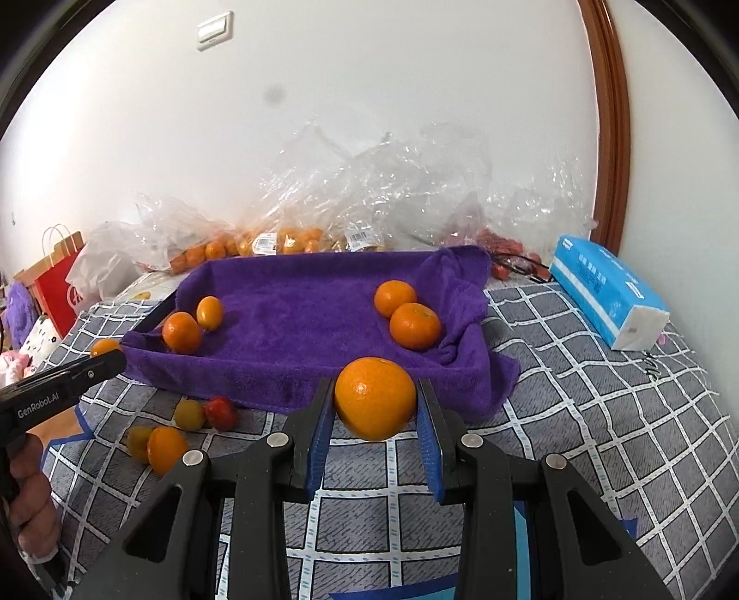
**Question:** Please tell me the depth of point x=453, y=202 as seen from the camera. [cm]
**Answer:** 33.3 cm.

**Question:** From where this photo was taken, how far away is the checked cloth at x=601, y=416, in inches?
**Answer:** 5.8 in.

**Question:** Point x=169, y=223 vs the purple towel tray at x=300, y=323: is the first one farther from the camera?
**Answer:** Yes.

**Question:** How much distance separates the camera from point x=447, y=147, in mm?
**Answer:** 258 mm.

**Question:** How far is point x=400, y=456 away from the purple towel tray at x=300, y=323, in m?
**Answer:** 0.167 m.

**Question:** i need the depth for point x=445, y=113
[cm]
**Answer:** 39.0 cm.

